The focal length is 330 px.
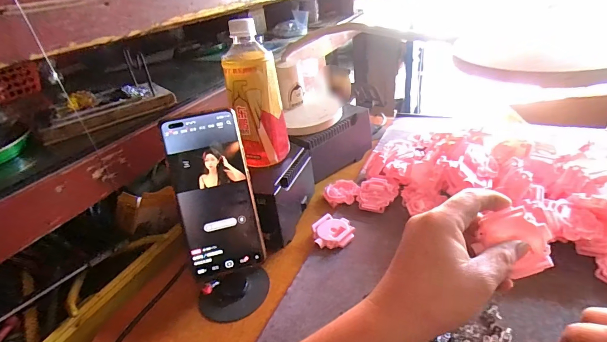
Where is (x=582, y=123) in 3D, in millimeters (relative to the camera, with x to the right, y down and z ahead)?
(1024, -175, 1212)

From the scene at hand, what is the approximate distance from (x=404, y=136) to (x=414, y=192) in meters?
0.210

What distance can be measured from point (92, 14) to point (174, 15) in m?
0.112

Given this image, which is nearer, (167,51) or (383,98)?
(167,51)

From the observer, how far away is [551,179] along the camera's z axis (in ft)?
1.398

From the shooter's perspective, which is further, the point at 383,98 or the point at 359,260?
the point at 383,98

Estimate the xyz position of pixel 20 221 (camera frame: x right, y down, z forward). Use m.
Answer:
(-0.242, 0.043, 0.288)

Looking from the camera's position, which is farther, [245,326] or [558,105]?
[558,105]

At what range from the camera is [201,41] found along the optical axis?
83.8cm

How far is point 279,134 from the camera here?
17.71 inches

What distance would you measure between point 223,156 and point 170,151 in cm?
5.1

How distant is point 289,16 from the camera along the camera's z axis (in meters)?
0.855

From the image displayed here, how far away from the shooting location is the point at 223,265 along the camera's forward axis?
0.343m

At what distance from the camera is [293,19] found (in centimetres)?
82.2

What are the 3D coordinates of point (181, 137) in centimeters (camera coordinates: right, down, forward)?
(-12.3, -3.3, 33.5)

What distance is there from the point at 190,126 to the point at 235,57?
0.119 m

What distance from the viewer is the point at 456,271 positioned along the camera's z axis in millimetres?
224

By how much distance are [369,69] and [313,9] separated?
280mm

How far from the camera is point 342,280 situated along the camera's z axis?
382 millimetres

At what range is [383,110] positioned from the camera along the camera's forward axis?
114.2 cm

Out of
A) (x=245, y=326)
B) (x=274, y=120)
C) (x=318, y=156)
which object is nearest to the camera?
(x=245, y=326)

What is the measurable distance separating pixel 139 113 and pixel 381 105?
0.877 m

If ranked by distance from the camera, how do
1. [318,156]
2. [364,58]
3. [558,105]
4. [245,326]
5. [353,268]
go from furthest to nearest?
[558,105], [364,58], [318,156], [353,268], [245,326]
